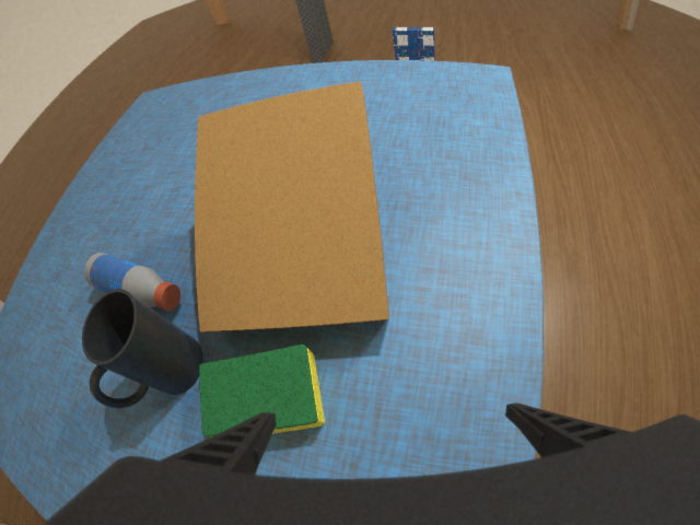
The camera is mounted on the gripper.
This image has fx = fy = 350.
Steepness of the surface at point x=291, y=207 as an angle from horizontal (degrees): 25 degrees
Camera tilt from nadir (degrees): 32 degrees
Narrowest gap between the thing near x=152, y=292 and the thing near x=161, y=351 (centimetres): 1.9 centimetres
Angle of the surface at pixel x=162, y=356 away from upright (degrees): 0 degrees
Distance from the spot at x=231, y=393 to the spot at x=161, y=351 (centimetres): 7.1 centimetres
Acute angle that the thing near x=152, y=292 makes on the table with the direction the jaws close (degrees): 18 degrees
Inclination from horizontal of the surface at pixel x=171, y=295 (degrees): 90 degrees
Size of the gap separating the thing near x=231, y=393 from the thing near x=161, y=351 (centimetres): 1.7 centimetres
